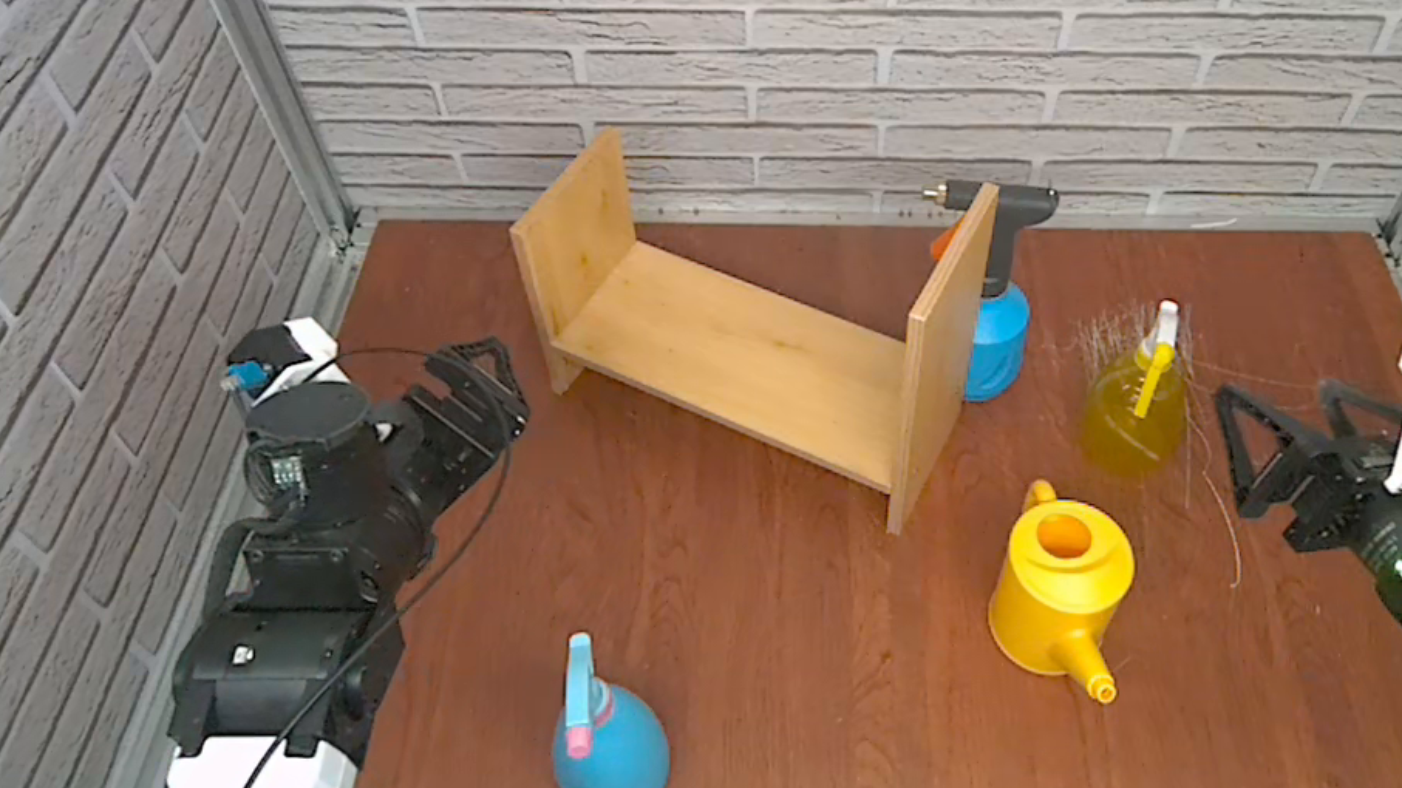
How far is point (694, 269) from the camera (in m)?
1.084
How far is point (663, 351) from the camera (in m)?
1.033
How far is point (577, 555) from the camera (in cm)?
98.1
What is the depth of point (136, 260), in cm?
90.5
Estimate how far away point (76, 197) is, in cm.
82.6
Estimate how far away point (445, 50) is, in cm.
110.0
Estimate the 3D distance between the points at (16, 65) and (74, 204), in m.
0.108
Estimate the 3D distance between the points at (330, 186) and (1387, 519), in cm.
106.3
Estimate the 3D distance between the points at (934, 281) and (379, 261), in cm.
68.9
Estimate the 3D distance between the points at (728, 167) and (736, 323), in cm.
24.1
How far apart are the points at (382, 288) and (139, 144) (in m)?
0.298
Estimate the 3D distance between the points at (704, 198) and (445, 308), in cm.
30.1
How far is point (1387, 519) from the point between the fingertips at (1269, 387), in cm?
11.7
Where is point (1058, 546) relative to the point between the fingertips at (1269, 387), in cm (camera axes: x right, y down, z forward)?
-9.8, 13.0, 15.9
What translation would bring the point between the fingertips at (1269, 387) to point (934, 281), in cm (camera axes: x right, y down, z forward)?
-20.1, -6.9, 8.2
